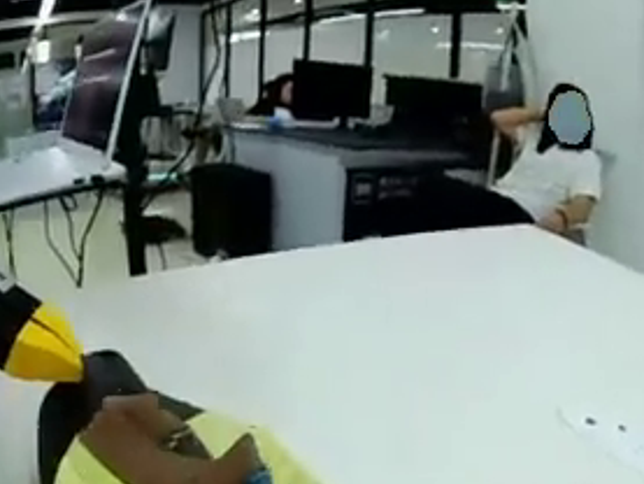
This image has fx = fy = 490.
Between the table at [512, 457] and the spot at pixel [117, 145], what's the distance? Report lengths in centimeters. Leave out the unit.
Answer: 58
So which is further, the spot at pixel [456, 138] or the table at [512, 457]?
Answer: spot at pixel [456, 138]
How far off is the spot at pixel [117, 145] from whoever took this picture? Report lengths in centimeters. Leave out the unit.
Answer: 61
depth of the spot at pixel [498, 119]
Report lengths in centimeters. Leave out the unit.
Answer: 218
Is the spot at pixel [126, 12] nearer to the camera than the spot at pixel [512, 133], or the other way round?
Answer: spot at pixel [126, 12]
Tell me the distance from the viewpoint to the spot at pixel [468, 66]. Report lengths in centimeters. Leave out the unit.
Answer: 347
